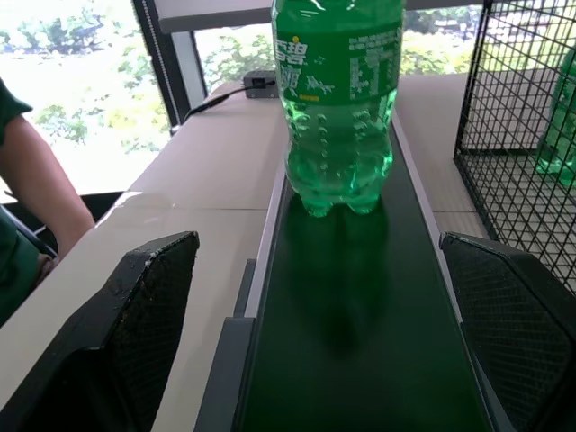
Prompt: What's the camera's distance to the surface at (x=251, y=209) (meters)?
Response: About 0.35 m.

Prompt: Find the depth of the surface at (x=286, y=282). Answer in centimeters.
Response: Roughly 18 cm.

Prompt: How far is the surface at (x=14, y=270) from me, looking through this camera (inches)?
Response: About 20 in.

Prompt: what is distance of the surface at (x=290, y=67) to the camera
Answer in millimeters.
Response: 175 mm, roughly.

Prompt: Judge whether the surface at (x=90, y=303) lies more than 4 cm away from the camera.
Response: yes

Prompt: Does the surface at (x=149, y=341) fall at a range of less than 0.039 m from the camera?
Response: no

